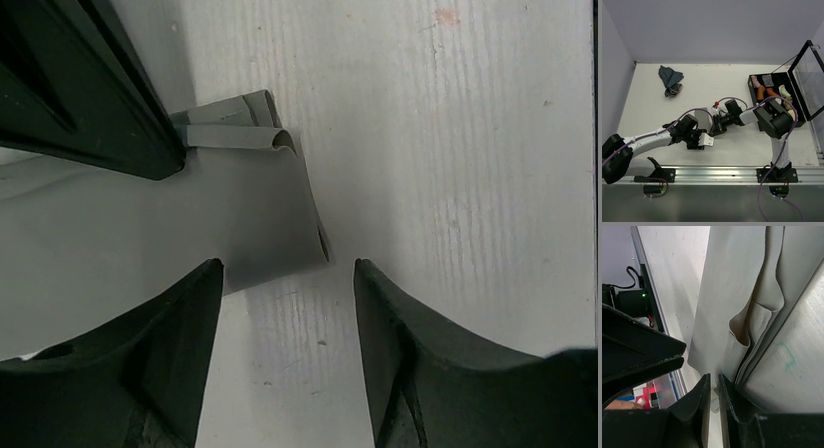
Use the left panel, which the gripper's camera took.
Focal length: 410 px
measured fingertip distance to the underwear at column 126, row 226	0.077 metres
